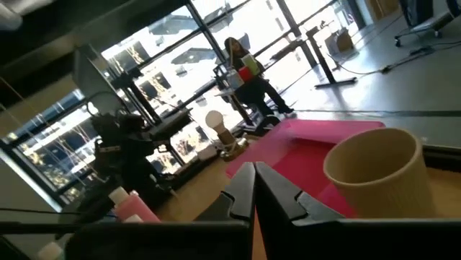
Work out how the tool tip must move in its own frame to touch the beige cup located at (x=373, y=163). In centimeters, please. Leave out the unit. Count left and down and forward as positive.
-13.7, 6.5, 12.4

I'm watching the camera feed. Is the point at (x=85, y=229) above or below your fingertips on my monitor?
below

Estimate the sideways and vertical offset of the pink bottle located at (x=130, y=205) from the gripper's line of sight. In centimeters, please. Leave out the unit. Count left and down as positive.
20.8, 22.9

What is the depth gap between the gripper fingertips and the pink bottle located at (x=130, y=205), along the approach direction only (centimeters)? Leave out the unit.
26.2

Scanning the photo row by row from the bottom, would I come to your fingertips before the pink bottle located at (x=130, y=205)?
no

